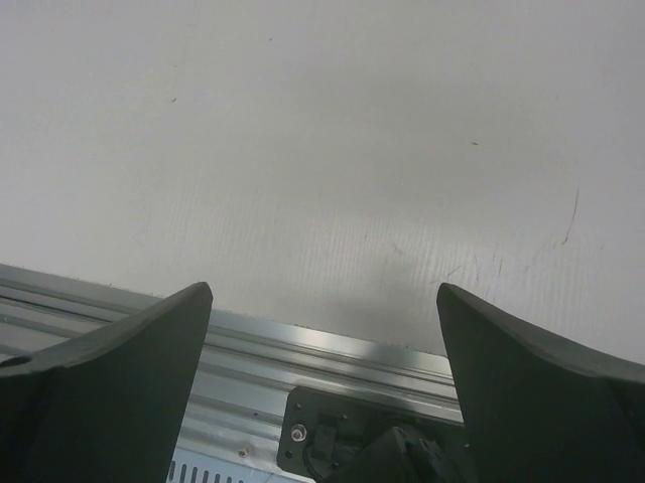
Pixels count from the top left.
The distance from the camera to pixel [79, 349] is 3.2 inches.
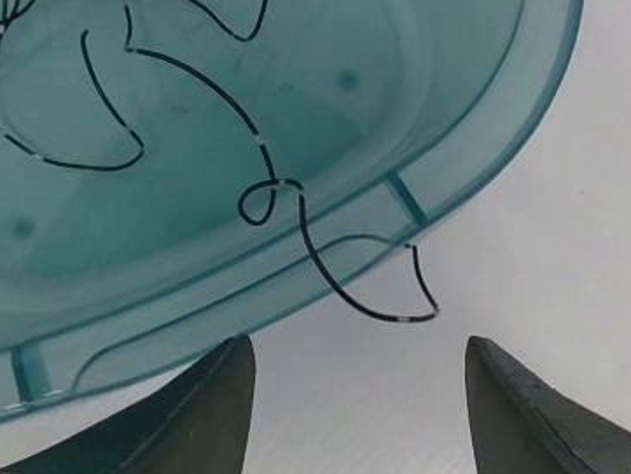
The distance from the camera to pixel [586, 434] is 3.5 inches.
